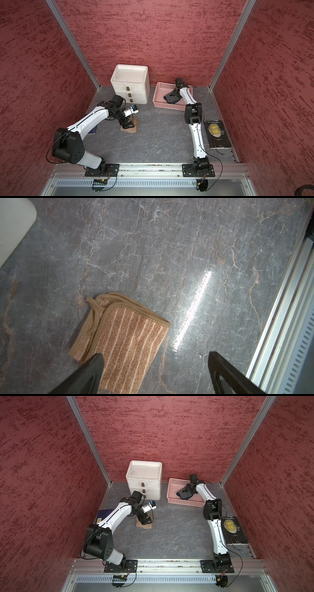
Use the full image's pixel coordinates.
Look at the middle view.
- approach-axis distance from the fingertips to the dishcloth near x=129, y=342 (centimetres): 7.1
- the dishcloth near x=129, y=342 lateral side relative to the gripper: left
